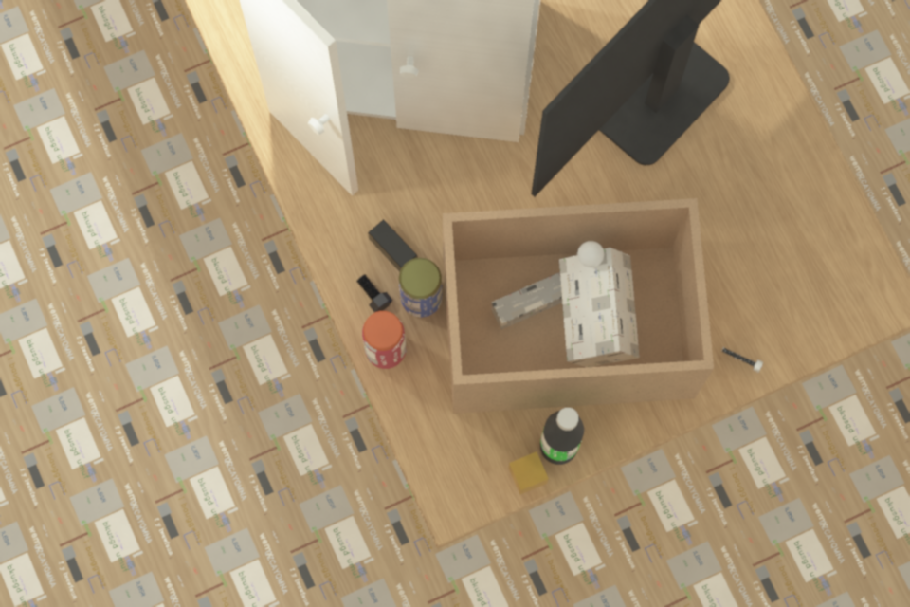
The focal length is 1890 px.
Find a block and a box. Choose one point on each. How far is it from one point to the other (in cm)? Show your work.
Block: pixel (391, 245), depth: about 297.9 cm
Box: pixel (599, 310), depth: about 285.8 cm
Offset across the image: about 33.6 cm
Depth offset = 297.9 - 285.8 = 12.1 cm
Distance = sqrt(offset across the image^2 + depth offset^2) = sqrt(33.6^2 + 12.1^2) = 35.7 cm
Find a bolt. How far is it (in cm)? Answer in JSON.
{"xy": [749, 361], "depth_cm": 296.2}
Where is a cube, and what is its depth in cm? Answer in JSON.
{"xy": [528, 472], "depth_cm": 288.4}
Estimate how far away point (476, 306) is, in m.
2.993
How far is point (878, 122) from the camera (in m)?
3.879
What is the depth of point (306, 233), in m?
3.025
